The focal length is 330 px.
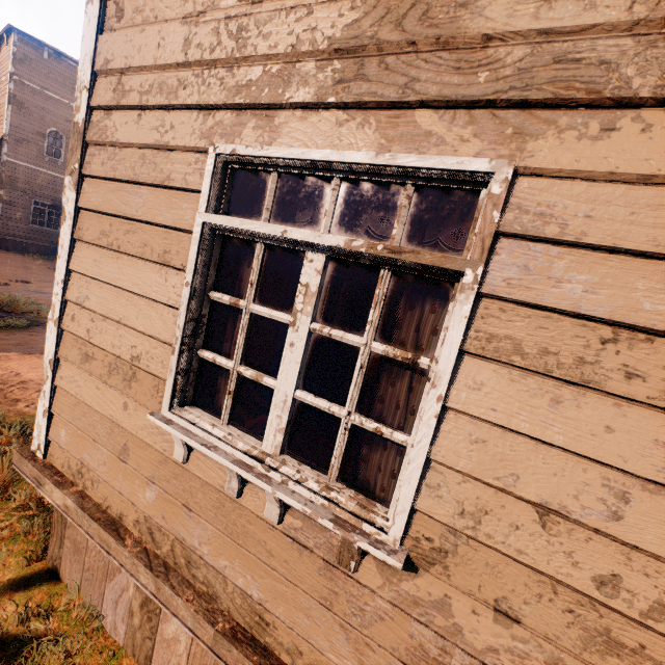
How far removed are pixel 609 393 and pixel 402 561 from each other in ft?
3.01

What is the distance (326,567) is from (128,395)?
59.8 inches

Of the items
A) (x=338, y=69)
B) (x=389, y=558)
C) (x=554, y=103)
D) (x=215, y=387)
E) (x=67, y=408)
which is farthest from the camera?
(x=67, y=408)

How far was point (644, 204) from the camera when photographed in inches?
38.8

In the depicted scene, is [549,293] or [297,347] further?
[297,347]

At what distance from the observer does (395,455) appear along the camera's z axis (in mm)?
1509

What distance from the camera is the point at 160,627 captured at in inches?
85.2

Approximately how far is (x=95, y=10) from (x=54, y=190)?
2339cm

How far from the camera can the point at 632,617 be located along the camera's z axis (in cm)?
101

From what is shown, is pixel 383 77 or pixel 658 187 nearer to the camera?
pixel 658 187

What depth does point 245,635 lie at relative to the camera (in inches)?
65.4

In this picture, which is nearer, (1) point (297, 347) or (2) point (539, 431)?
(2) point (539, 431)

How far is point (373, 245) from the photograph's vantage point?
51.5 inches

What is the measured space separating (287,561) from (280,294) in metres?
3.49

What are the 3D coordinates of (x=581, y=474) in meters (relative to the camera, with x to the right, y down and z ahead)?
(0.80, 0.46, 1.07)

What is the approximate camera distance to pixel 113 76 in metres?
2.08

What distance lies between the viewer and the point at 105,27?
2.11 m

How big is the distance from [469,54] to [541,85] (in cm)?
29

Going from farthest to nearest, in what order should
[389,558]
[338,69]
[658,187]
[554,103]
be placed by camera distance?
[338,69] > [389,558] > [554,103] > [658,187]

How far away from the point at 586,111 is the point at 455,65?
47cm

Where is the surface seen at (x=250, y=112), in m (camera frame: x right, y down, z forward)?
(-0.40, -1.07, 1.62)

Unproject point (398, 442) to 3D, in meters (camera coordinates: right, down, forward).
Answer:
(0.27, 0.46, 1.38)

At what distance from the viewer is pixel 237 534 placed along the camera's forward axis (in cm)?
170
